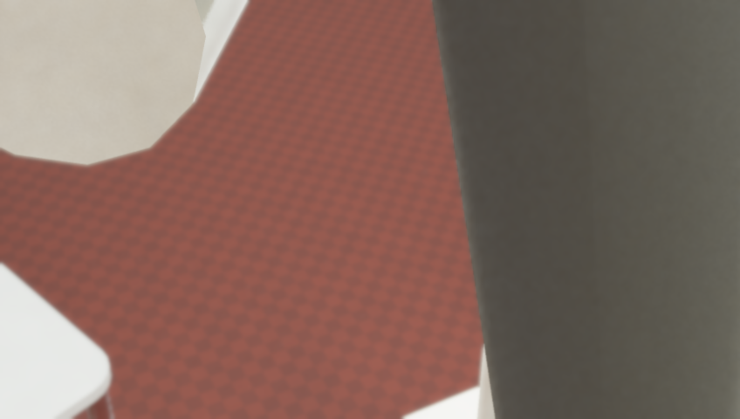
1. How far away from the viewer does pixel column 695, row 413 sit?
Around 0.22 m.
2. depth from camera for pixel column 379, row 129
Around 2.30 m.
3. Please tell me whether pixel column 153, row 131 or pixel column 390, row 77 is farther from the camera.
Pixel column 390, row 77.
